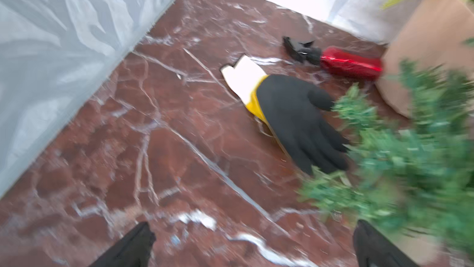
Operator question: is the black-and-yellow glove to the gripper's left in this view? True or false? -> False.
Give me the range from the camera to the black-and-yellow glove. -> 31.0 centimeters.
